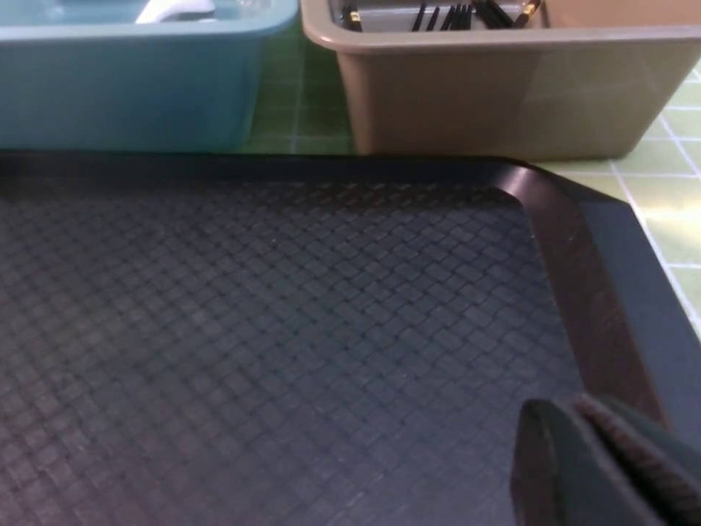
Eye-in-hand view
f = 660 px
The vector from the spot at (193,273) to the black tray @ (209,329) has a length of 39 millimetres.
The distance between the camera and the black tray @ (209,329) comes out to 297 millimetres.
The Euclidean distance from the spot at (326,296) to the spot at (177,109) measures 149 millimetres.
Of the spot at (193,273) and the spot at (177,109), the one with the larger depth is the spot at (177,109).
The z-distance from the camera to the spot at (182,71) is 354 millimetres.
